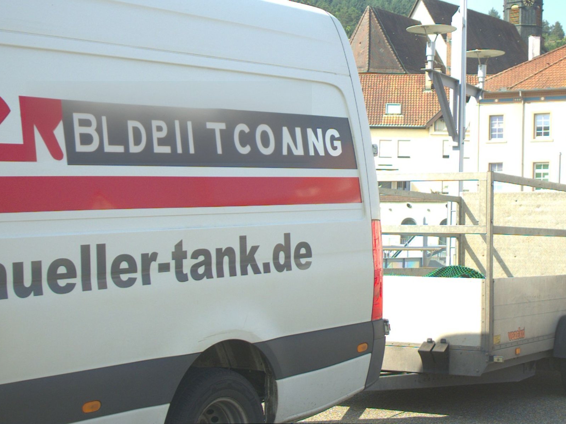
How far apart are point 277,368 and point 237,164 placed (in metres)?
1.11

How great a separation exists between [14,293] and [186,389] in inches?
42.7

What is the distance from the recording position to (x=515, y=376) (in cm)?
939

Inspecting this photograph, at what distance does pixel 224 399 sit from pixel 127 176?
3.99ft

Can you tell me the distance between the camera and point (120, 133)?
527cm

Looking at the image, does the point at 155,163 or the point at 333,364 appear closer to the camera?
the point at 155,163

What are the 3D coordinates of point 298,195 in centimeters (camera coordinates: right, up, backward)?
(8, 8, -628)

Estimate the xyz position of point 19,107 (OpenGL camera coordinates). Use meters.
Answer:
(-1.06, 0.42, -4.86)

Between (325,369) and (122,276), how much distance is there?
158cm

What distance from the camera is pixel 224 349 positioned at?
5710 mm

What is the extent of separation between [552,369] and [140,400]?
5429 mm

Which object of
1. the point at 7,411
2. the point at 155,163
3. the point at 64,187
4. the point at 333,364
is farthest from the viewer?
the point at 333,364

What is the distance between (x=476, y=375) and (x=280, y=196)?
2990mm

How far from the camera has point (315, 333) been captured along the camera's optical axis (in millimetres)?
6330

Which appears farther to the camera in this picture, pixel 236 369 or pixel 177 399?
pixel 236 369

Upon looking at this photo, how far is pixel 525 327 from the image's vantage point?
890 cm

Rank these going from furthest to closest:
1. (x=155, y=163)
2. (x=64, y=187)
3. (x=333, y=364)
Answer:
(x=333, y=364) → (x=155, y=163) → (x=64, y=187)

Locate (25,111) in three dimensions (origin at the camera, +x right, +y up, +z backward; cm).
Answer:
(-105, 41, -492)

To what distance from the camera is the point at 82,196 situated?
5.08m

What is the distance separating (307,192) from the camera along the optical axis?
6.32 metres

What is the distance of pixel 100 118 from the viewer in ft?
17.0

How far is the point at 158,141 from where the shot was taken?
18.0 feet
